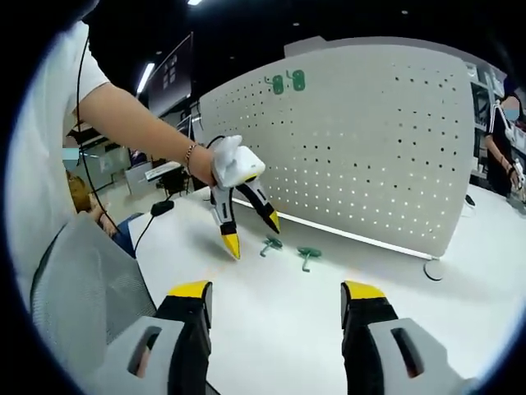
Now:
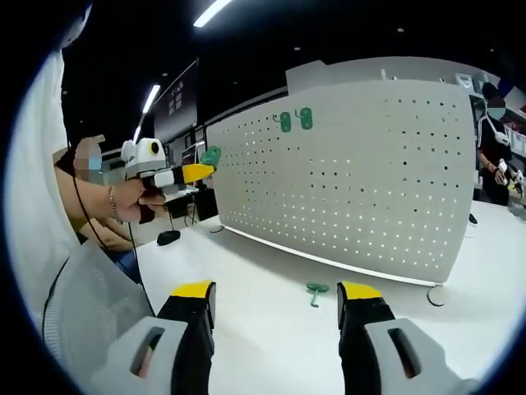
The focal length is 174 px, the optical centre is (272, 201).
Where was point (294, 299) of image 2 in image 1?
[285, 264]
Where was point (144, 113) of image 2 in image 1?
[138, 92]
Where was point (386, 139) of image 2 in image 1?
[380, 101]
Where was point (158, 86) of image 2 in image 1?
[152, 64]
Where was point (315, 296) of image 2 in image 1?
[306, 260]
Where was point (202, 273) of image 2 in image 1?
[196, 242]
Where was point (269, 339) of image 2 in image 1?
[259, 304]
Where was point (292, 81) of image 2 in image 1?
[291, 55]
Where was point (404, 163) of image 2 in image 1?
[399, 125]
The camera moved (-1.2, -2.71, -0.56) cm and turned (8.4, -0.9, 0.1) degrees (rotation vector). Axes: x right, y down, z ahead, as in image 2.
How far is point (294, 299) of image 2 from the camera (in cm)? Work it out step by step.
In image 1: (285, 264)
Lens distortion: too large to triangulate
Depth by eye ≈ 28.1 cm
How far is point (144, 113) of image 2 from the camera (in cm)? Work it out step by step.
In image 1: (138, 92)
Lens distortion: too large to triangulate
Depth by eye ≈ 285.1 cm
